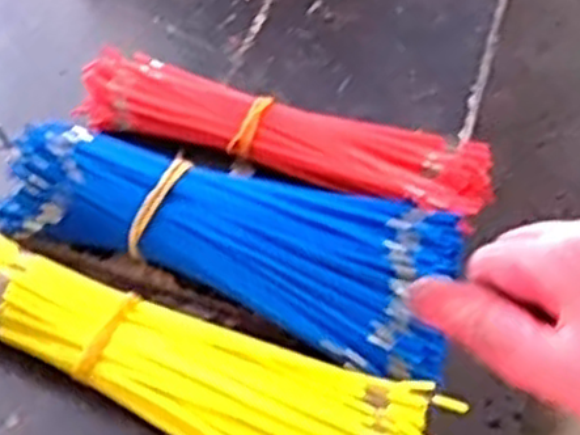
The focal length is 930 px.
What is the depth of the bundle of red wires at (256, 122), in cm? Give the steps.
Endpoints: (81, 83), (492, 186)
Physical span ≈ 25.0 cm
Span in pixels = √((492 − 81)² + (186 − 83)²) = 424 px
Distance from the camera = focal length × physical span / span in pixels = 930 × 25.0 / 424 = 54.8 cm
